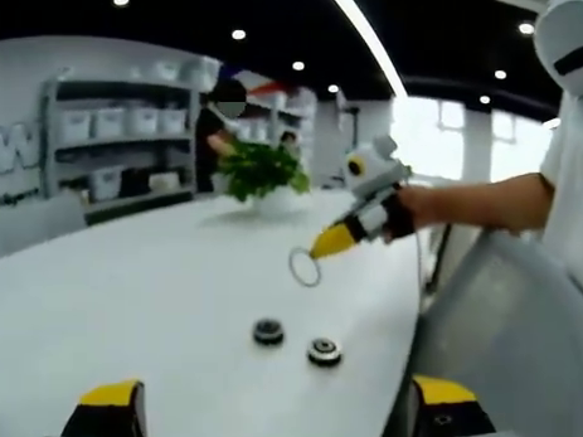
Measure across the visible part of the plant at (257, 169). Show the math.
Actual size ≈ 28.3 cm
Endpoints: (224, 174), (300, 163)
Size in the image = √((300 - 224)² + (174 - 163)²) = 77 px
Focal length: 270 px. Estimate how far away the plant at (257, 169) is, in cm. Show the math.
Depth = focal length × actual size / size in the image = 270 × 28.3 / 77 = 99.2 cm
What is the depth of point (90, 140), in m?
1.567
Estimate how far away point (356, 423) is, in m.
0.223
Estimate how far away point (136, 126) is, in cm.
185.3
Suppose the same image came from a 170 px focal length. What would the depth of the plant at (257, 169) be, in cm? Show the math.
Depth = focal length × actual size / size in the image = 170 × 28.3 / 77 = 62.5 cm
